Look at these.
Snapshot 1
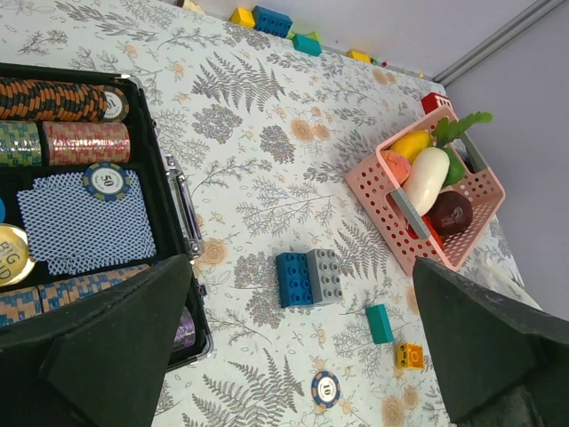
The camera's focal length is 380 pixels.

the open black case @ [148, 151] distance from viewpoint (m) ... 0.390
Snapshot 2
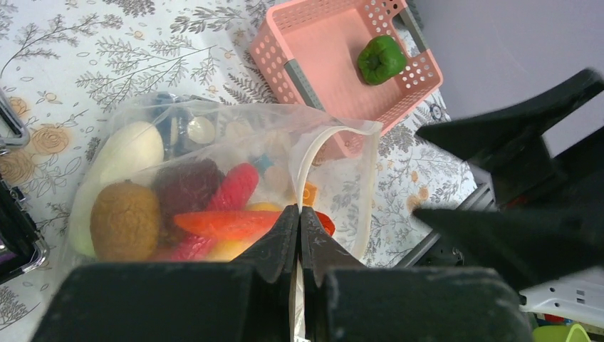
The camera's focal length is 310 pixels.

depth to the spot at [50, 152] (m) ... 0.290
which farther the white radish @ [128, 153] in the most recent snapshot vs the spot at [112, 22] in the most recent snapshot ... spot at [112, 22] in the most recent snapshot
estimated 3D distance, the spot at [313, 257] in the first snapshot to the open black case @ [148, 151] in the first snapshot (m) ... 0.217
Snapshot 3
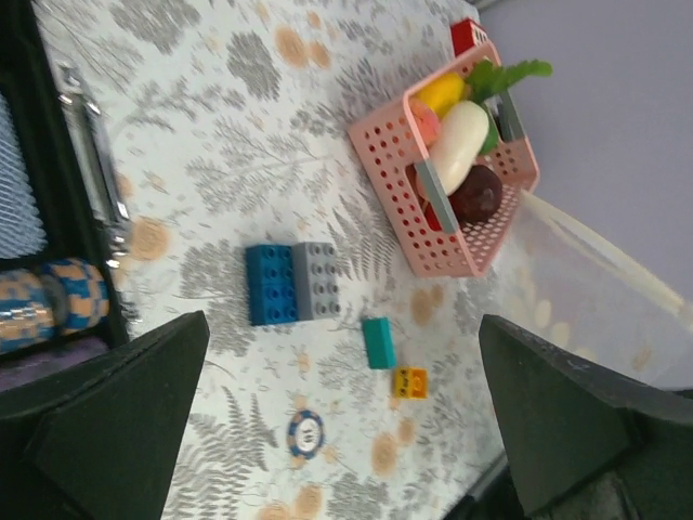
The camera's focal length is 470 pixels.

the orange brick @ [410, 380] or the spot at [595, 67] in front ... orange brick @ [410, 380]
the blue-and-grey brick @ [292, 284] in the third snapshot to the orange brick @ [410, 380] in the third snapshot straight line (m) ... 0.183
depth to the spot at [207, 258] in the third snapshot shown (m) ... 0.350
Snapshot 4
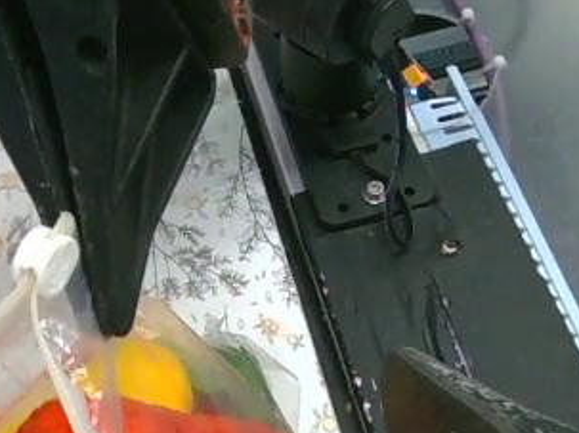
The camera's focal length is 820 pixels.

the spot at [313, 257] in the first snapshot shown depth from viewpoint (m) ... 0.458
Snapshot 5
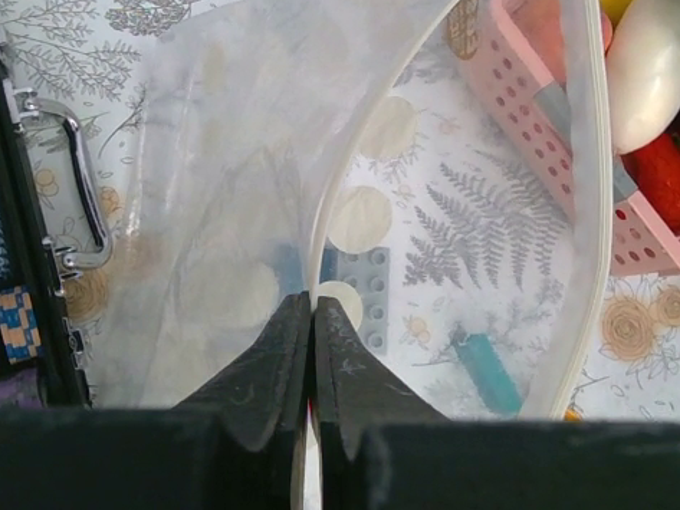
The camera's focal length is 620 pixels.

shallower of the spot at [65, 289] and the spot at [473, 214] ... spot at [65, 289]
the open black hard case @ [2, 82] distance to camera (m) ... 0.337
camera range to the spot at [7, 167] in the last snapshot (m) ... 0.331
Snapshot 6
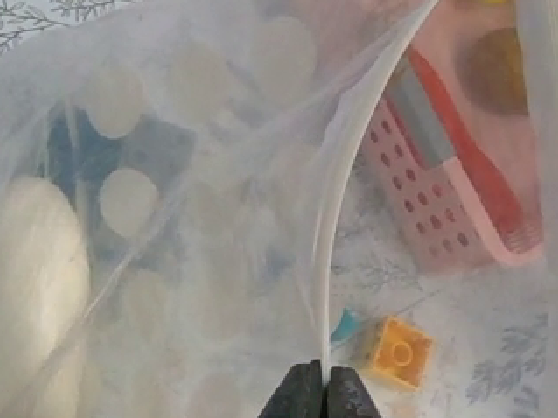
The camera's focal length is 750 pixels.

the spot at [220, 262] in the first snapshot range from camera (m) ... 0.428
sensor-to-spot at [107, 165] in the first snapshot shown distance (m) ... 0.370
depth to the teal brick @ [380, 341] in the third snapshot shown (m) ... 0.457
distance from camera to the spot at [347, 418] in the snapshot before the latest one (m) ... 0.077
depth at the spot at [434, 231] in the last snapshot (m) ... 0.413
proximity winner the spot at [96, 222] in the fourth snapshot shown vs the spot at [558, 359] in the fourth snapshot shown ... spot at [96, 222] in the fourth snapshot shown
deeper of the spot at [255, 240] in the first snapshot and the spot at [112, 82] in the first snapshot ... spot at [255, 240] in the first snapshot
